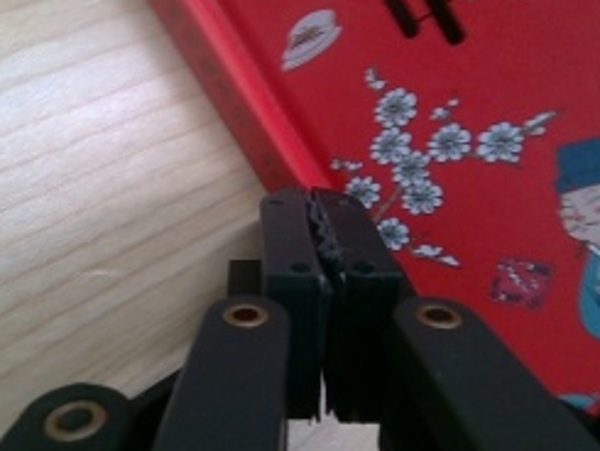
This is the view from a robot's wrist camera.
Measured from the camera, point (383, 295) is 7.4 cm away.
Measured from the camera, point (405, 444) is 7.0 cm away.
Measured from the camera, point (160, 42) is 9.8 cm away.
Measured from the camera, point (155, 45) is 10.0 cm away.
